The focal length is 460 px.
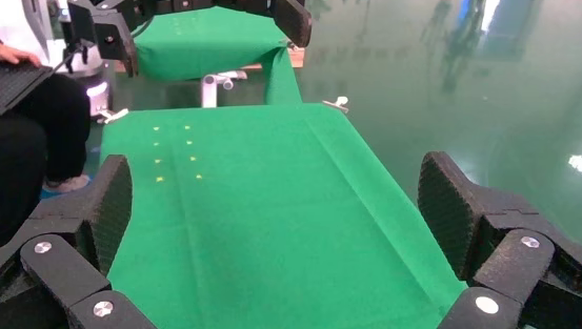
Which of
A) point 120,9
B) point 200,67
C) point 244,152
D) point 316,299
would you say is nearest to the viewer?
point 120,9

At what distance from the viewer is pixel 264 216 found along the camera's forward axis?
76.4 centimetres

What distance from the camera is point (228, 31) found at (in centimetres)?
138.8

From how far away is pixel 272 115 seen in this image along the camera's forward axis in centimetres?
101.9

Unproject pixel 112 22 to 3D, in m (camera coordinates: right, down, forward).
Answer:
(-0.098, -0.077, 0.238)

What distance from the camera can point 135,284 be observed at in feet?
2.06

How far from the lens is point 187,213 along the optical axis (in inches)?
29.55

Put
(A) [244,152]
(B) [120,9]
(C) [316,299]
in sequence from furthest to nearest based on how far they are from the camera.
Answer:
(A) [244,152]
(C) [316,299]
(B) [120,9]

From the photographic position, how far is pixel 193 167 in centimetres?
85.2

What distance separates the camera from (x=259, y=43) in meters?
1.36

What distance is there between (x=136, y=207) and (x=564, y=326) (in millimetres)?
721

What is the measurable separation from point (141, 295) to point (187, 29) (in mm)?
975

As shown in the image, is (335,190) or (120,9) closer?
(120,9)

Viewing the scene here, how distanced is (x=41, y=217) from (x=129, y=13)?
192mm

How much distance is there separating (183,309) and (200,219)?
0.562 feet

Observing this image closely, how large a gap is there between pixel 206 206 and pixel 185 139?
8.20 inches

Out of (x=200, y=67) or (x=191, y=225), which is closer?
(x=191, y=225)

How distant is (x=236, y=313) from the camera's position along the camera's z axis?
61.2cm

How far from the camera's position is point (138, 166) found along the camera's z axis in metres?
0.84

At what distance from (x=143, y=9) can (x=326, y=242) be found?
52.2 centimetres

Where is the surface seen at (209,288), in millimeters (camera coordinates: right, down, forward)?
(-114, 172, 639)

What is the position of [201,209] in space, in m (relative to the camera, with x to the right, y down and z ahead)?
(-0.151, 0.075, 0.763)

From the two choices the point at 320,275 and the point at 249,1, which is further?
the point at 320,275
